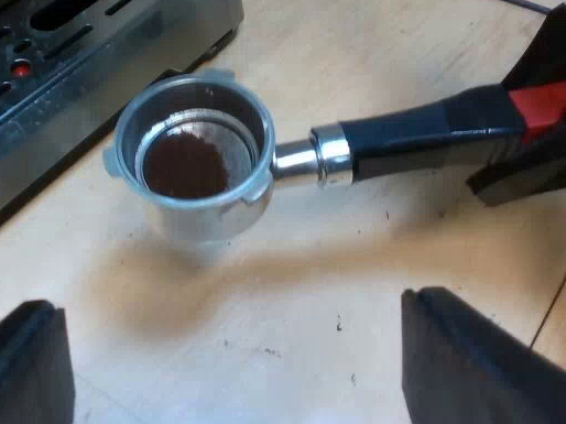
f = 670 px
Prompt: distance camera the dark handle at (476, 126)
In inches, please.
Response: 10.4in

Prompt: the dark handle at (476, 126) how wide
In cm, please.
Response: 2.5cm

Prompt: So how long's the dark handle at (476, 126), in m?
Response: 0.070m

